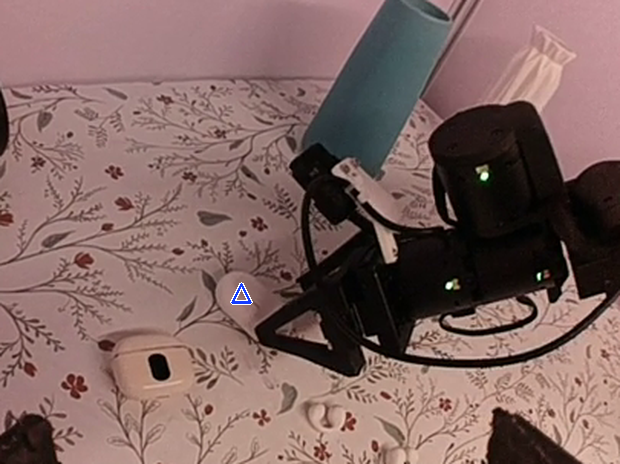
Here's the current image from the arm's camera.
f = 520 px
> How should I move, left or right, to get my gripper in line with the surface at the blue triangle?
left
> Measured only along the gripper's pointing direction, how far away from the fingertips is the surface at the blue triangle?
~25.2cm
